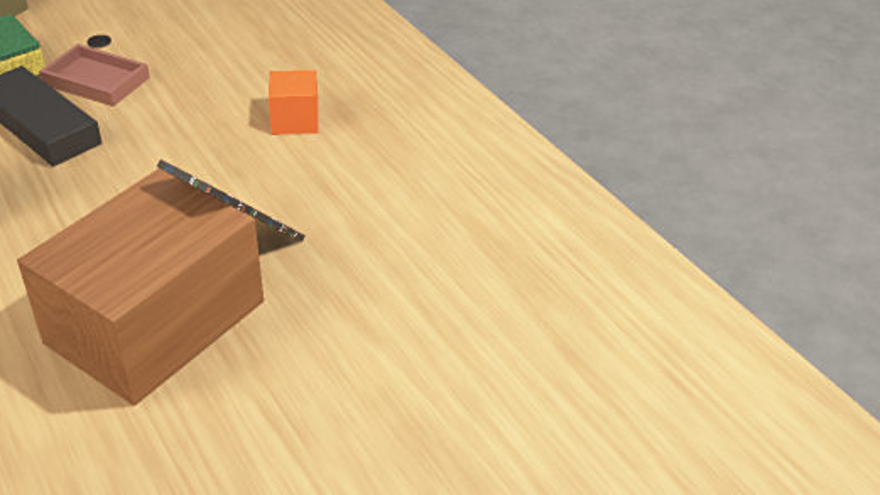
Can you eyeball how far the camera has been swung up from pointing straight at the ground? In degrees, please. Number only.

49

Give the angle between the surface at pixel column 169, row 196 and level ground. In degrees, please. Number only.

0

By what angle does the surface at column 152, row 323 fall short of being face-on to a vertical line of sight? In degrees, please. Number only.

90

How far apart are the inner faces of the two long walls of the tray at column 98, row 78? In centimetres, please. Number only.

4.0

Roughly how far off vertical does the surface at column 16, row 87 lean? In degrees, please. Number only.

90

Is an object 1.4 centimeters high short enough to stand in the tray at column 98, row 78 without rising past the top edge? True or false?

False

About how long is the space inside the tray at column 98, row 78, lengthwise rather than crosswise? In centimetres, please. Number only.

6.3

